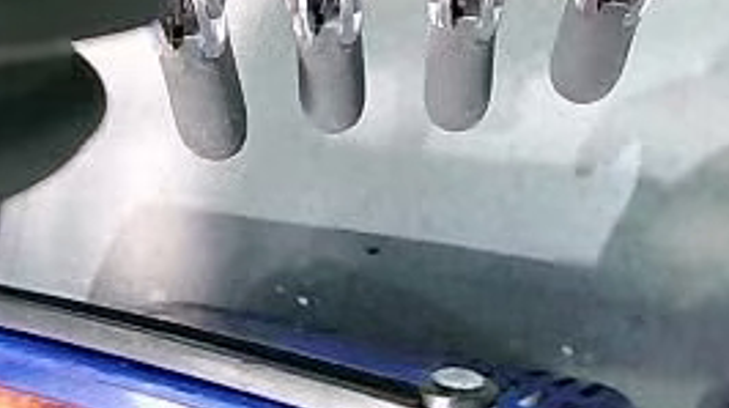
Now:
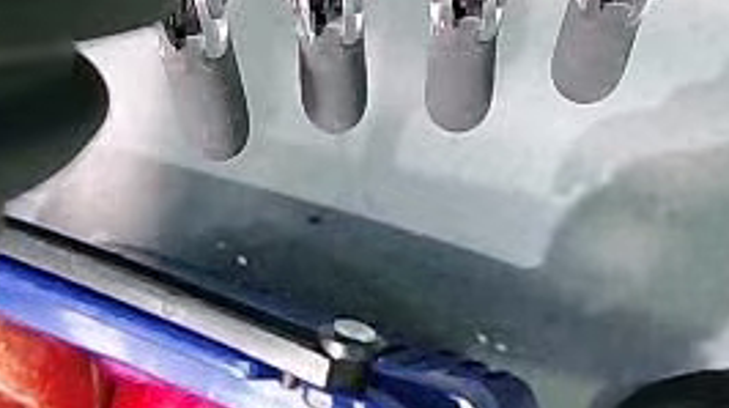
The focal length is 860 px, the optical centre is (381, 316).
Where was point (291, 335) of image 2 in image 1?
[387, 393]
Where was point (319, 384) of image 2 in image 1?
out of view
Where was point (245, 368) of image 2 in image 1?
out of view
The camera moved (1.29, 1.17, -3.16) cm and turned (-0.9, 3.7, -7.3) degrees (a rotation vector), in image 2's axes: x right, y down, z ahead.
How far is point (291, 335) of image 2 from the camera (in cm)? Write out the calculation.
Same point in image 1: (387, 393)
Lens distortion: small
Corrected for the turn = (387, 393) rotated by (0.9, -3.7, 7.3) degrees = (323, 376)
Shift in y = 376 - 335 = 41 px
Pixels from centre = 376 - 316 = 60 px
Depth = (focal length * move down - pixels from centre * move ahead) / shift = (860 * 1.17 - 60 * (-3.16)) / 41 = (1006.2 - (-189.6)) / 41 = 1195.8 / 41 = 29.2 cm
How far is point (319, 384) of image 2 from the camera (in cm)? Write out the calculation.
Same point in image 1: out of view, so can't triangulate
Depth ≈ 27.7 cm
